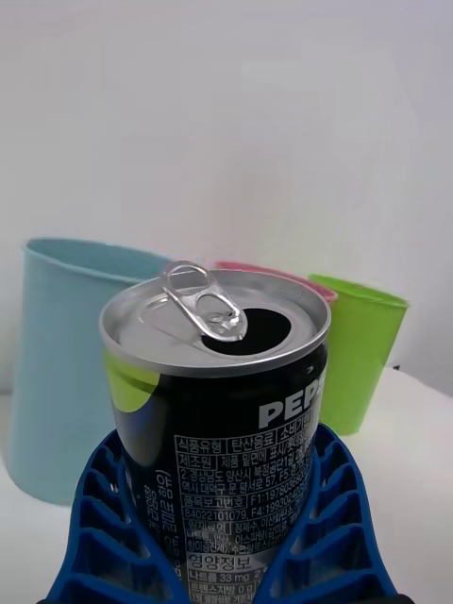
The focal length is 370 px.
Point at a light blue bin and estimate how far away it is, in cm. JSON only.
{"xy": [57, 368], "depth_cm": 30.5}
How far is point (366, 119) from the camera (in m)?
0.644
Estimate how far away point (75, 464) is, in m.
0.331
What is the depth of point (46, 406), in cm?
31.6
